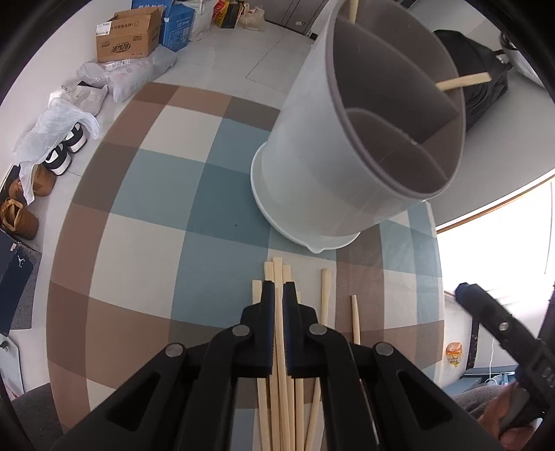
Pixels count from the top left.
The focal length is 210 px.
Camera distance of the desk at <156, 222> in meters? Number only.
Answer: 0.136
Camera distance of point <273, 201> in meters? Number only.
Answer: 0.146
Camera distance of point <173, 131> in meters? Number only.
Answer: 0.162
